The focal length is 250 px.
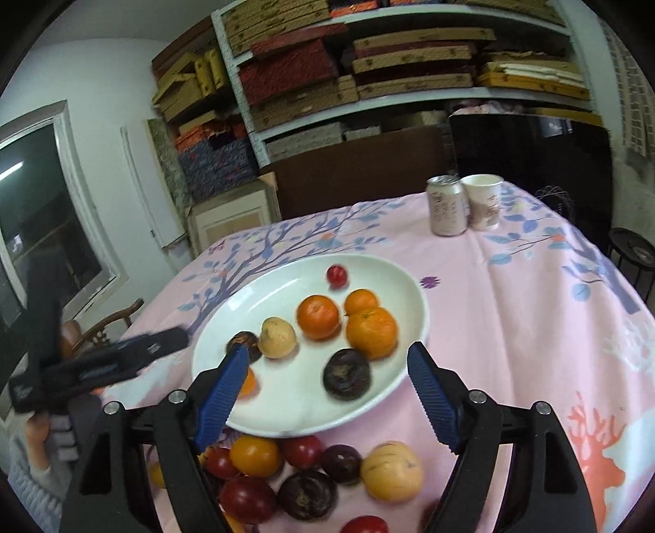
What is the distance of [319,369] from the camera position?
22.9 cm

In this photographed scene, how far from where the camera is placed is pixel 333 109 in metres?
0.960

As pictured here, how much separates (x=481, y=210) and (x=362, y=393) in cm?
34.0

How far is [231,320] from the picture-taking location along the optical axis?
31.3 cm

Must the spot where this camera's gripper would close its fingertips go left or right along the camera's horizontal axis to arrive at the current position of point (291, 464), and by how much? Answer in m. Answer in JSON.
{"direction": "left", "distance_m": 0.028}

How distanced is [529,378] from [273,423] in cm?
21.7

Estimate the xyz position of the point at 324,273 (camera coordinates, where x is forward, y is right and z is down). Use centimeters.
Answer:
(35.0, -0.7, -0.9)

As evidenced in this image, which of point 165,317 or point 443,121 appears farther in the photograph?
point 443,121

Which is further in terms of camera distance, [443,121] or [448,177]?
[443,121]

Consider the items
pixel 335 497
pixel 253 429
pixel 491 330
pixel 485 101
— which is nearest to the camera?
pixel 335 497

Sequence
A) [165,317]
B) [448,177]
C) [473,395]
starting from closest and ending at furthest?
1. [473,395]
2. [448,177]
3. [165,317]

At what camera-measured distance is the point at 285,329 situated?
24.9 centimetres

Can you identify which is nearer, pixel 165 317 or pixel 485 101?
pixel 165 317

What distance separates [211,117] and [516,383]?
1.746 meters

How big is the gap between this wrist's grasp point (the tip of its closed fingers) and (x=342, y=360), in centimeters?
7.7

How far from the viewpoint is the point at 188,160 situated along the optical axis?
1.302 meters

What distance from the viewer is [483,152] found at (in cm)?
79.7

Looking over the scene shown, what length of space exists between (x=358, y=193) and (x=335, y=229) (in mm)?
684

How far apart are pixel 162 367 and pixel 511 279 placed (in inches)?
19.04

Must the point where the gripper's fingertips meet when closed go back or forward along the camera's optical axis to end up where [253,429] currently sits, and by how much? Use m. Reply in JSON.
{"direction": "forward", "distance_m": 0.029}

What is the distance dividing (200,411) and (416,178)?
1.159 m

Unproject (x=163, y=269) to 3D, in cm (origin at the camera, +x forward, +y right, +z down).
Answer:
(127.2, -98.3, -6.4)

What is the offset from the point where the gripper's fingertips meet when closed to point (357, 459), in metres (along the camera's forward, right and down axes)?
(0.005, 0.017, 0.080)

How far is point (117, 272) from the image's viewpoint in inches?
40.43

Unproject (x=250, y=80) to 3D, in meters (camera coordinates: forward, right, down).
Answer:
(0.852, -0.362, -0.922)

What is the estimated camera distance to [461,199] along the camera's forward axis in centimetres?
34.5

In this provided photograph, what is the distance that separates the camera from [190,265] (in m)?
0.608
